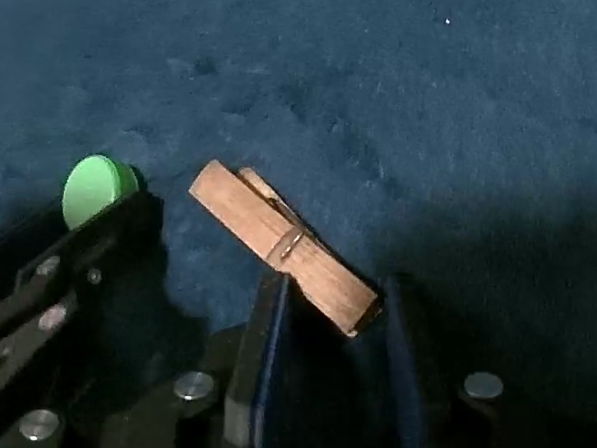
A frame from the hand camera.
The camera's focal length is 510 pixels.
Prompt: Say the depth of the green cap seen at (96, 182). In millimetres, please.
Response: Maybe 151 mm.

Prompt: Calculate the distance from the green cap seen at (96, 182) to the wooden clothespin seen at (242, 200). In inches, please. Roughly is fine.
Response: 2 in

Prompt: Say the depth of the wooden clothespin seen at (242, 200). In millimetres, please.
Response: Roughly 139 mm.

